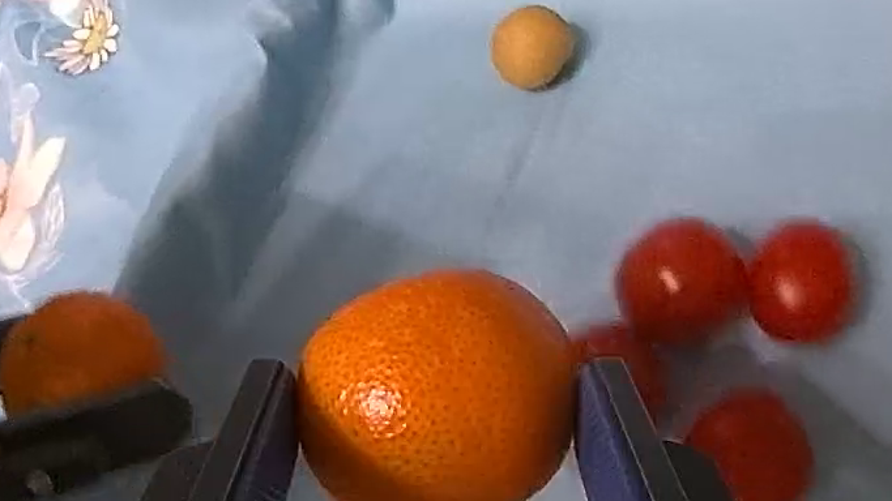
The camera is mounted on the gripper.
To pass between the brighter orange near <84, 346> and the pale round fruit near <533, 46> without going around either, which side of the brighter orange near <84, 346> should the fingers skim past, right or left?
Answer: right
A laser rangefinder at the camera fires one pulse that strikes both the pale round fruit near <533, 46> and the larger orange near <439, 386>. Does the reflection off the pale round fruit near <533, 46> come back later?
Answer: yes
Which way, right or left in the camera view, would the pale round fruit near <533, 46> need to slide to close the horizontal gap with the brighter orange near <84, 346>?
Answer: left
In a NumPy image array indexed as img[row, col] with row 0 at the top, is the row index of the pale round fruit near <533, 46> smaller than that of the brighter orange near <84, 346>?
Answer: yes
